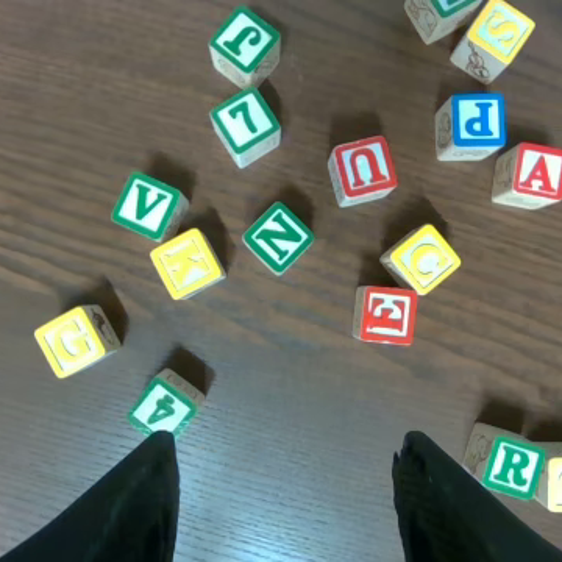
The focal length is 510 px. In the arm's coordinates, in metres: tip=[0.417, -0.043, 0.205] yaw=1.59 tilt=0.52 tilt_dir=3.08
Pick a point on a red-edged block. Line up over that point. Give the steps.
Red-edged block: pixel (361, 164)
Spot straight below the gripper: (265, 357)
Error right in the image ≈ 0.051 m
Error up in the image ≈ 0.109 m
Image right, in the arm's axes = (cos(yaw), sin(yaw)) = (cos(1.59), sin(1.59)) = (-0.019, 1.000)
Image up, in the arm's axes = (-sin(yaw), cos(yaw)) = (-1.000, -0.019)
Move = error right × image right + error up × image up = 0.051 × (-0.019, 1.000) + 0.109 × (-1.000, -0.019) = (-0.110, 0.049) m
New position = tip + move = (0.417, -0.043) + (-0.110, 0.049) = (0.307, 0.006) m
Distance to move = √((-0.110)² + 0.049²) = 0.120 m
Lined up before the move (within 0.02 m)? 0.120 ≥ 0.02, so no
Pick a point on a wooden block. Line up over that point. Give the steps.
Wooden block: pixel (77, 337)
Spot straight below the gripper: (265, 357)
Error right in the image ≈ -0.103 m
Error up in the image ≈ 0.012 m
Image right, in the arm's axes = (cos(yaw), sin(yaw)) = (cos(1.59), sin(1.59)) = (-0.019, 1.000)
Image up, in the arm's axes = (-sin(yaw), cos(yaw)) = (-1.000, -0.019)
Move = error right × image right + error up × image up = -0.103 × (-0.019, 1.000) + 0.012 × (-1.000, -0.019) = (-0.010, -0.103) m
New position = tip + move = (0.417, -0.043) + (-0.010, -0.103) = (0.407, -0.146) m
Distance to move = √((-0.010)² + (-0.103)²) = 0.103 m
Lined up before the move (within 0.02 m)? 0.103 ≥ 0.02, so no
